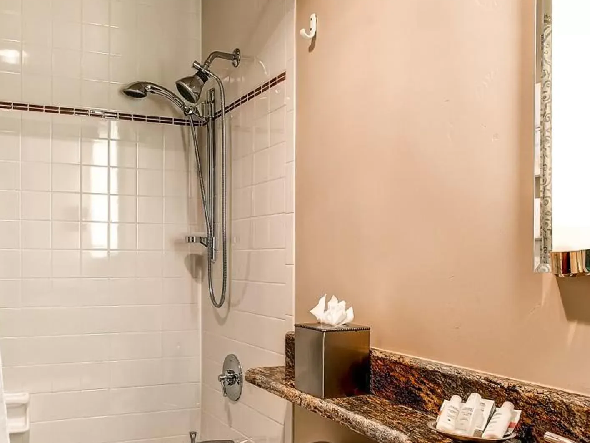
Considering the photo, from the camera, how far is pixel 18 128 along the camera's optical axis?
2.28m

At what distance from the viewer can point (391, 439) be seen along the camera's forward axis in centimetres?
110

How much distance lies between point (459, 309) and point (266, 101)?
44.1 inches

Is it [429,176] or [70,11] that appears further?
[70,11]

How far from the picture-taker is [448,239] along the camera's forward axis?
132 cm

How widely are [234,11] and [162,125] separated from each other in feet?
1.90

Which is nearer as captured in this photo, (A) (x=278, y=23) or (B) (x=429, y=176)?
(B) (x=429, y=176)

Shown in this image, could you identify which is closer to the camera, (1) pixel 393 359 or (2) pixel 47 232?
(1) pixel 393 359

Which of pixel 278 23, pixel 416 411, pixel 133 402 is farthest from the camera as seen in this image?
pixel 133 402

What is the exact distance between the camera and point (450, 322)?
1.30 m

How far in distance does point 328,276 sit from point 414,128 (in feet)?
1.73

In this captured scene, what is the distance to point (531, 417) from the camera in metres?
1.06

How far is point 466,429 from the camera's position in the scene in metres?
1.01

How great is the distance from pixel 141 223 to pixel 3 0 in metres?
1.05

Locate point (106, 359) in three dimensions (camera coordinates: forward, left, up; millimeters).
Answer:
(2415, 812, -591)

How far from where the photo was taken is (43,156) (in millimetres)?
2322

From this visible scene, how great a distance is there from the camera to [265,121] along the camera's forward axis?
6.94ft

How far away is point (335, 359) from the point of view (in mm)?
1405

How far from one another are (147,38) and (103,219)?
0.83 m

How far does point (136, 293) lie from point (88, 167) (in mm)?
580

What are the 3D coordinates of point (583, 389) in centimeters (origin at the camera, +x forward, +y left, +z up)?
(103, -48, -28)

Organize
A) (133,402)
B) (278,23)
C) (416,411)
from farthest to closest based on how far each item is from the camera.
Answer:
(133,402), (278,23), (416,411)

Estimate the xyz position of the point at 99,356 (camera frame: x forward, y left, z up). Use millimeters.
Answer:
(2400, 838, -574)
